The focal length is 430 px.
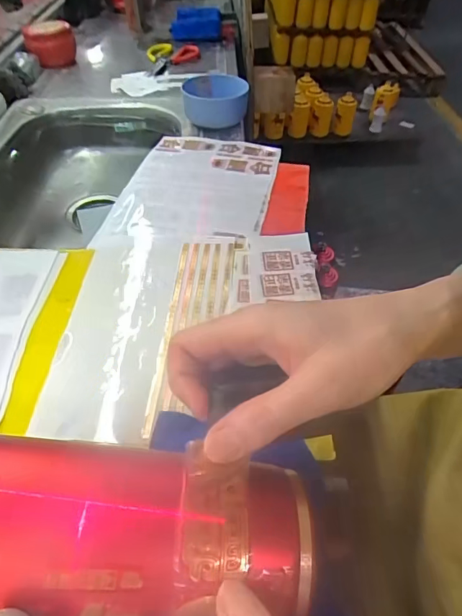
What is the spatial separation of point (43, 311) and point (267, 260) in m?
0.237

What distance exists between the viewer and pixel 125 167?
746mm

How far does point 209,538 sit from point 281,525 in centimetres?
4.4

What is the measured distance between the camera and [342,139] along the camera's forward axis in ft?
7.494

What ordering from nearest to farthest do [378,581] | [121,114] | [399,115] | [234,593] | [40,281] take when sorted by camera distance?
[234,593]
[378,581]
[40,281]
[121,114]
[399,115]

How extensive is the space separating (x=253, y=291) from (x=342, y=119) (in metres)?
2.168

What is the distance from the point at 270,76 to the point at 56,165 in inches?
22.40

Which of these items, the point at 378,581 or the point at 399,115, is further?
the point at 399,115

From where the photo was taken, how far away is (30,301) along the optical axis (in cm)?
43.9

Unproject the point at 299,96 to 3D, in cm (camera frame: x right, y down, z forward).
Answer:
(34.1, -106.3, 216.7)

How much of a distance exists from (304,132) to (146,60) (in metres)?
1.401

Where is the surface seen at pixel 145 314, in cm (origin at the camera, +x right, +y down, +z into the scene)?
(-8.4, 0.7, 42.1)

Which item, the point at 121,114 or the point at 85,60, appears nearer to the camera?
the point at 121,114

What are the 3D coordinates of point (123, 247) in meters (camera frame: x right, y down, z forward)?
(-0.122, -0.068, 0.490)

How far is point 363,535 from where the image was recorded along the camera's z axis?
373mm

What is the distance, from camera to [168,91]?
88.2cm

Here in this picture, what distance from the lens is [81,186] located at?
29.17 inches

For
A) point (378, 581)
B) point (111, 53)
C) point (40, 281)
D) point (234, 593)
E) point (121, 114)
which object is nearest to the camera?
point (234, 593)

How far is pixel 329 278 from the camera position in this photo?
3.758 feet

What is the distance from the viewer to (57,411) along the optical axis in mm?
352

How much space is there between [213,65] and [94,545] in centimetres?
104.6

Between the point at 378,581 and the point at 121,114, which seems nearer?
the point at 378,581

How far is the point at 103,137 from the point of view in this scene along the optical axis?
2.672 feet
